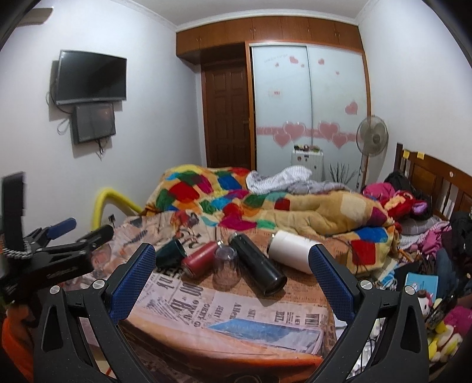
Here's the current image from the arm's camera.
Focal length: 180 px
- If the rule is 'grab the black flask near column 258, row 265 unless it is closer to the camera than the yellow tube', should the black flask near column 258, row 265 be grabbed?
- No
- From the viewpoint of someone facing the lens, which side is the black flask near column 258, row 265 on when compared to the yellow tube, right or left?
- Left
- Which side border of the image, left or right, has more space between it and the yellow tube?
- Right
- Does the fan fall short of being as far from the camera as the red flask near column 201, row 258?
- No
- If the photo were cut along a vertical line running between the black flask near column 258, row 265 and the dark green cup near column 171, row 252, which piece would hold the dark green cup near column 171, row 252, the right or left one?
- Left
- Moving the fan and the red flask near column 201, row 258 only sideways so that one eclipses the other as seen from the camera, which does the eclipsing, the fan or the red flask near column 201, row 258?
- The red flask
